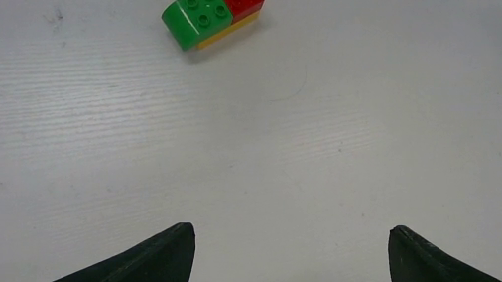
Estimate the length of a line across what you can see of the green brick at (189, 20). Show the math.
Real size ≈ 4.8 cm
Endpoints: (171, 31), (223, 1)
Size in pixels = √((223 - 171)² + (31 - 1)²) = 60 px
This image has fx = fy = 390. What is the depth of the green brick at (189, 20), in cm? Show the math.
Distance = focal length · real size / size in pixels = 390 · 4.8 / 60 = 31.2 cm
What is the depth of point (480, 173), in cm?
42.5
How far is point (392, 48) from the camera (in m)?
0.40
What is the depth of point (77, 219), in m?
0.31
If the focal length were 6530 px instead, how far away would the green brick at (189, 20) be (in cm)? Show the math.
Distance = focal length · real size / size in pixels = 6530 · 4.8 / 60 = 522.4 cm
